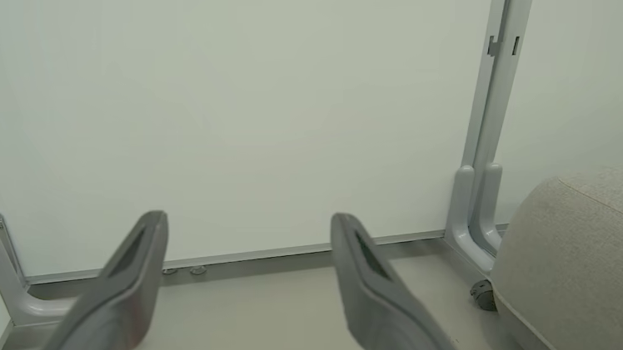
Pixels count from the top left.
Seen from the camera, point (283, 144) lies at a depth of 79.8 centimetres.
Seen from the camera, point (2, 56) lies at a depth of 58.7 centimetres.
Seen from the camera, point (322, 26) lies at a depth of 73.8 centimetres.
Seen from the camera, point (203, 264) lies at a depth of 85.0 centimetres.
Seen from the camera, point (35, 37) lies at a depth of 59.5 centimetres.
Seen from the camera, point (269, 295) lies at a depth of 86.0 centimetres.
